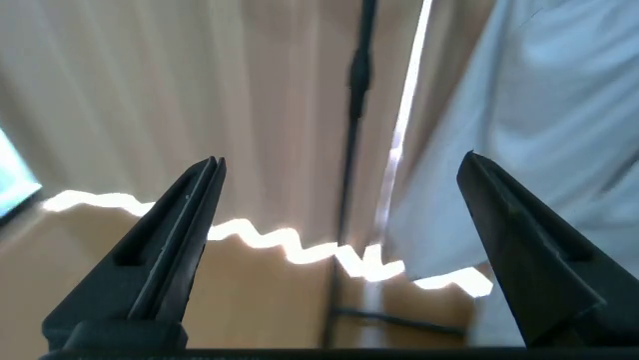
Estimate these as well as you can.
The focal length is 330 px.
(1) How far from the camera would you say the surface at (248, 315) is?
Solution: approximately 104.6 cm
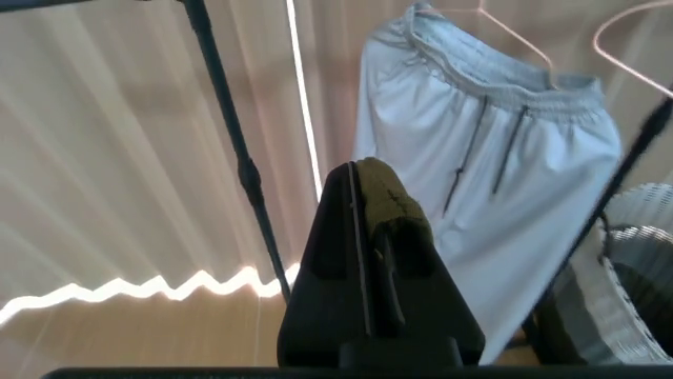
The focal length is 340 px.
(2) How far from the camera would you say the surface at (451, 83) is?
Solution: approximately 40.1 cm
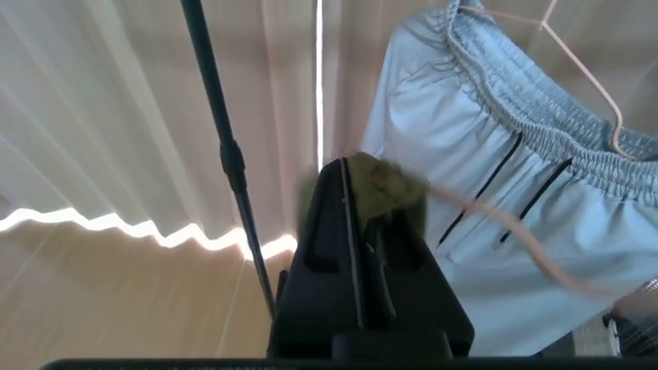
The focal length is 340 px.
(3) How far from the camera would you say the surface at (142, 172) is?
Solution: approximately 101.4 cm
